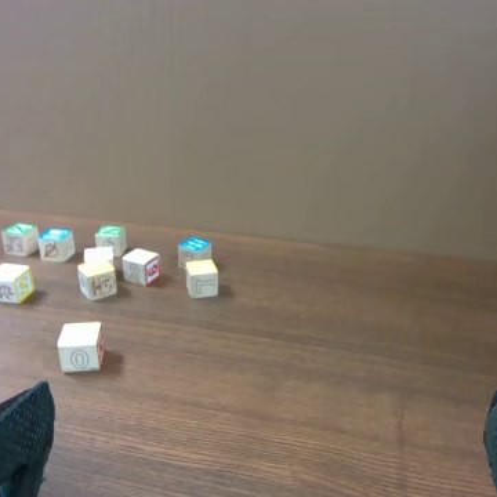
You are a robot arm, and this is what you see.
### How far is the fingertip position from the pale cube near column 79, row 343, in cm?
30.8cm

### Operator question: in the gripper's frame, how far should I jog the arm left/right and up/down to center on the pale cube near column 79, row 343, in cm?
left: 15.5cm and down: 14.8cm

